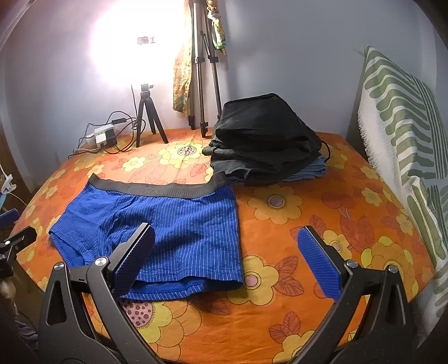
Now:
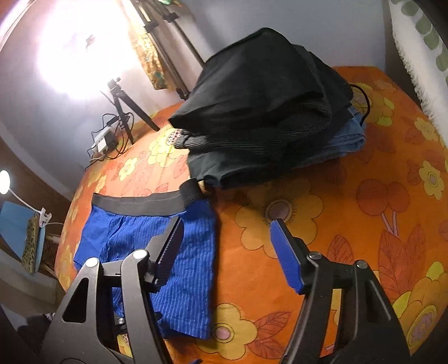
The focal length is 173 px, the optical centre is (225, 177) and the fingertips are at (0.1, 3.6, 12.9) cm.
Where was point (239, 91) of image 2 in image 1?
[267, 126]
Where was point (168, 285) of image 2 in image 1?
[197, 245]
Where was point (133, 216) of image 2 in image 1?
[149, 196]
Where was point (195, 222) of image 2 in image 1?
[221, 201]
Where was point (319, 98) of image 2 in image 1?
[305, 141]
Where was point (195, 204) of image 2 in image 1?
[223, 189]
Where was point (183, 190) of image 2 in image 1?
[216, 176]
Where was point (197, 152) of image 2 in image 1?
[223, 158]
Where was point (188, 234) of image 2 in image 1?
[215, 208]
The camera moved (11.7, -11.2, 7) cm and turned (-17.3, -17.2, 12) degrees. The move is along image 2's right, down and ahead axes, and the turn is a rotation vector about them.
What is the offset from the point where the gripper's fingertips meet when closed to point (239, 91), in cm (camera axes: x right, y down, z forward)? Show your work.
Same point in image 1: (267, 126)
Lens distortion: small
Corrected for the turn = (267, 126) rotated by (17.3, 17.2, -12) degrees = (319, 32)
Disparity in x = 319 − 239 = 80 px
Pixels from centre = 319 − 225 = 94 px
Depth = (focal length × move right − pixels from centre × move ahead) ÷ disparity = (173 × 11.7 − 94 × 7) ÷ 80 = (2024.1 − 658) ÷ 80 = 1366.1 ÷ 80 = 17.1 cm
Right of the camera ≈ 1.6 cm
Down from the camera ≈ -9.3 cm
From the fingertips = (right, down, depth) − fingertips = (1.6, -9.3, 17.1) − (0.1, 3.6, 12.9) = (1.5, -12.9, 4.2) cm
If I closed now, would that point be between the fingertips? no
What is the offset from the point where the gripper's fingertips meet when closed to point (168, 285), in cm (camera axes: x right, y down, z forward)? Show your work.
Same point in image 1: (197, 245)
Lens distortion: too large to triangulate
Depth ≈ 17.5 cm
Right of the camera ≈ -7.1 cm
Down from the camera ≈ 13.4 cm
From the fingertips = (right, down, depth) − fingertips = (-7.1, 13.4, 17.5) − (0.1, 3.6, 12.9) = (-7.2, 9.8, 4.6) cm
If I closed now, would that point be between the fingertips? no
